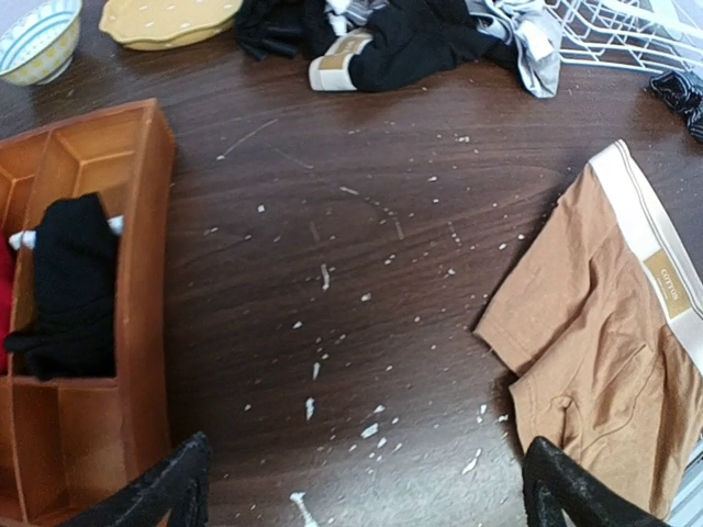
quick check: the cloth at pixel column 69, row 340 left or right of the tool tip
Tell me briefly.
That's left.
How much should the hand move in the plane normal to the approach direction to point right at the white waistband at pixel column 648, row 230? Tell me briefly.
About 239 mm right and 17 mm up.
Does the TCP fall short of the cloth at pixel column 69, row 340 after 100 mm along its heading? Answer yes or no.
no
From the hand camera, give the light grey garment at pixel column 523, row 22's vertical offset from the gripper centerline. Tell me briefly.
Target offset 177 mm up.
Please report the distance between the lens and the light grey garment at pixel column 523, row 22. Tell me briefly.
238 mm or so.
Side offset from my fingertips to the light grey garment at pixel column 523, row 22? Tell me briefly.
Maybe 130 mm right.
Tell me whether the jaws would still fall short of the white waistband at pixel column 648, row 230 once pushed 400 mm along their axis. Answer yes or no.
no
